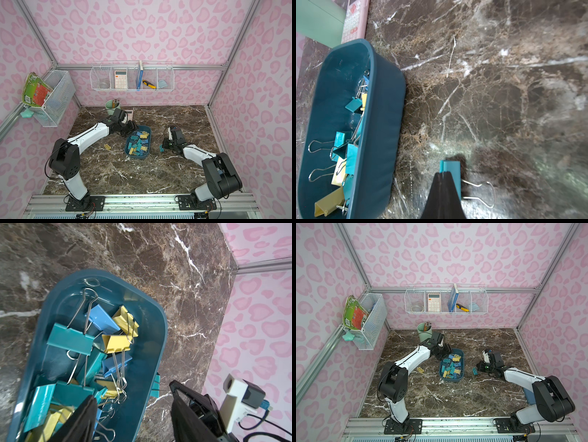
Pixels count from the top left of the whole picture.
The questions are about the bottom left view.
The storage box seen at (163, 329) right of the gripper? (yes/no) yes
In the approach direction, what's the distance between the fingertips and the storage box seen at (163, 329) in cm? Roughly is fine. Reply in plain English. 11 cm ahead.
